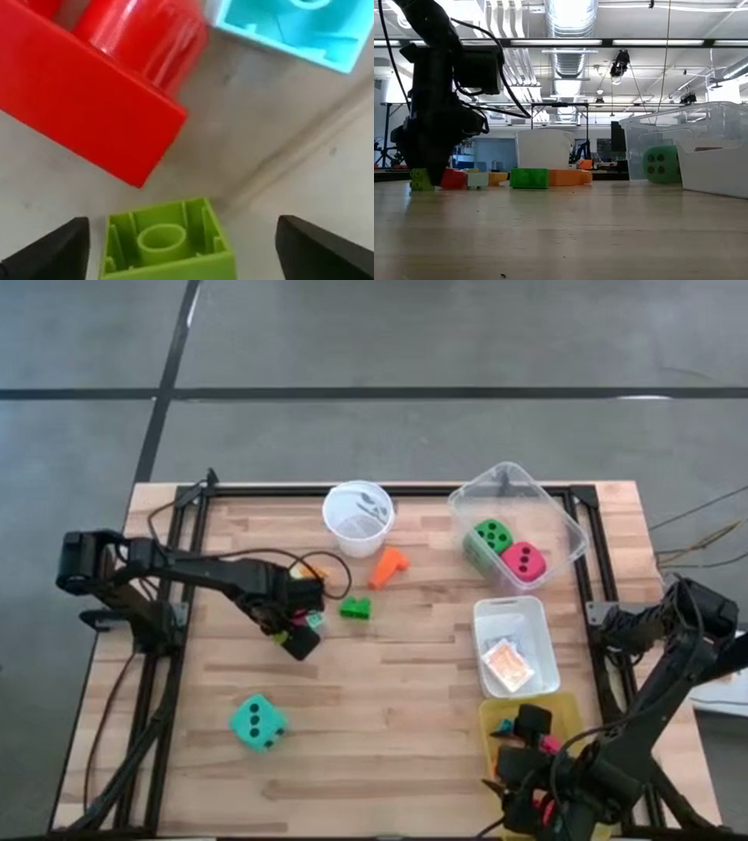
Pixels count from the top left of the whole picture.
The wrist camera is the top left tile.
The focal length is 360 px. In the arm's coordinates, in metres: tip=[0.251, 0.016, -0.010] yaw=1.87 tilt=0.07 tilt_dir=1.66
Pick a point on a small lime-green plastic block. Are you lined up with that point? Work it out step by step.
Small lime-green plastic block: pixel (167, 265)
Going straight down, the gripper lands at: (186, 229)
Offset right in the image ≈ -0.008 m
Offset up in the image ≈ 0.004 m
Image right, in the arm's axes = (cos(yaw), sin(yaw)) = (cos(1.87), sin(1.87)) = (-0.295, 0.956)
Image up, in the arm's axes = (-sin(yaw), cos(yaw)) = (-0.956, -0.295)
Move = offset right * image right + offset up * image up = -0.008 * (-0.295, 0.956) + 0.004 * (-0.956, -0.295) = (-0.001, -0.009) m
New position = tip + move = (0.251, 0.016) + (-0.001, -0.009) = (0.250, 0.007) m
Distance to move = sqrt((-0.001)^2 + (-0.009)^2) = 0.009 m
Lined up (within 0.02 m)? 0.009 < 0.02, so yes
